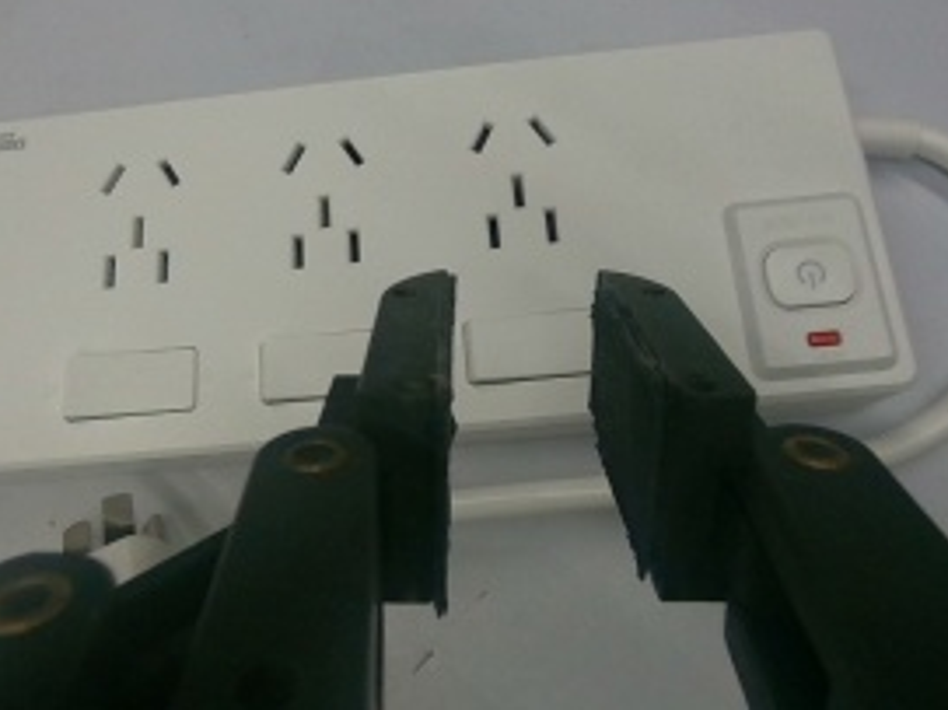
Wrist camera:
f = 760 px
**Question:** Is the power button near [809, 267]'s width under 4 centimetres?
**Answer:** Yes

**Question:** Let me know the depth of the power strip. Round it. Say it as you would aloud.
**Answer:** Seventeen centimetres

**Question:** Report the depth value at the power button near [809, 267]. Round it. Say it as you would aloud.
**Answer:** Sixteen centimetres

